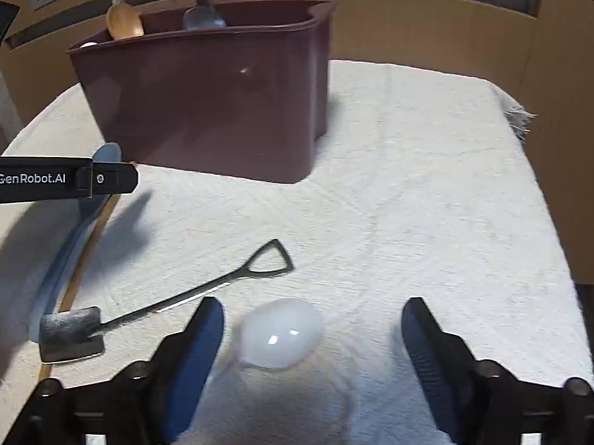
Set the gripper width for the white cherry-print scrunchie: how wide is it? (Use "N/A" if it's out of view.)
N/A

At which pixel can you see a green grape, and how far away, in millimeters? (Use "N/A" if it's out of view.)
N/A

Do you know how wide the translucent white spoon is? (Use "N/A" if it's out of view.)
roughly 39 mm

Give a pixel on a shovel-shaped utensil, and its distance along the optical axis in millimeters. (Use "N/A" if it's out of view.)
(73, 335), 139 mm

